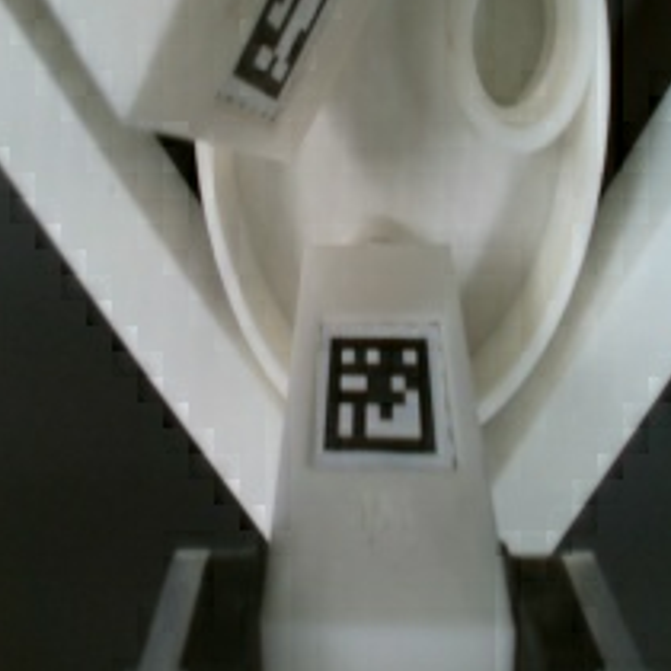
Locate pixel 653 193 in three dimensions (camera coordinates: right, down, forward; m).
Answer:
(0.082, -0.021, 0.128)

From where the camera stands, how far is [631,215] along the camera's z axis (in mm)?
132

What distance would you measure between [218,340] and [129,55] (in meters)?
0.076

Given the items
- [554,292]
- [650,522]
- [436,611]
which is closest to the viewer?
[436,611]

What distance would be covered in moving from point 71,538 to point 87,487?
0.015 m

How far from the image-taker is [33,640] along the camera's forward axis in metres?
0.202

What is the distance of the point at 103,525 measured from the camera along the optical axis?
0.189m

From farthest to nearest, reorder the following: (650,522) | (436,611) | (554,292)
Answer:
(650,522)
(554,292)
(436,611)

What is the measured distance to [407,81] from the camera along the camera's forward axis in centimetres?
14.5

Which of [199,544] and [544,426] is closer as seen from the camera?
[544,426]

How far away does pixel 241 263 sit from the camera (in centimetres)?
14.1

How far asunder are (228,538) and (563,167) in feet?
0.431

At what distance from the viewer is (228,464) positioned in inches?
5.75

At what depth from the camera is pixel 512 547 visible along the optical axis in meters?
0.144

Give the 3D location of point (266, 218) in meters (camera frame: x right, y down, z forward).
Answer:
(-0.020, -0.020, 0.151)

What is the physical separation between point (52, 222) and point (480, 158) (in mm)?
119

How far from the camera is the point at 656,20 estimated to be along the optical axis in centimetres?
14.2

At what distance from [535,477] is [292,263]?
0.078 meters

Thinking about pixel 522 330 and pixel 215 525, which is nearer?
pixel 522 330

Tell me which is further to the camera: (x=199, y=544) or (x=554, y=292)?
(x=199, y=544)

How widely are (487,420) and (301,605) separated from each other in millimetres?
97

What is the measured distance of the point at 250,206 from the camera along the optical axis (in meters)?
0.148

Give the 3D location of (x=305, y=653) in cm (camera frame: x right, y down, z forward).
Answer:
(-0.4, 2.4, 6.7)
